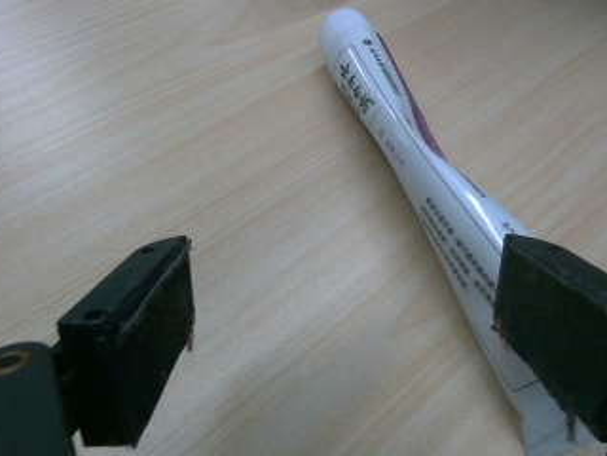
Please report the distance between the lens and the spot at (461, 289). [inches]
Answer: 5.2 inches
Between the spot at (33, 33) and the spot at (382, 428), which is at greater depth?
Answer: the spot at (33, 33)
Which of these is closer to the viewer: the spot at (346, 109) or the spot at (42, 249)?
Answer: the spot at (42, 249)
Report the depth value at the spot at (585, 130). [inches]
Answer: 7.8 inches
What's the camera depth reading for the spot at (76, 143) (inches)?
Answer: 7.2 inches
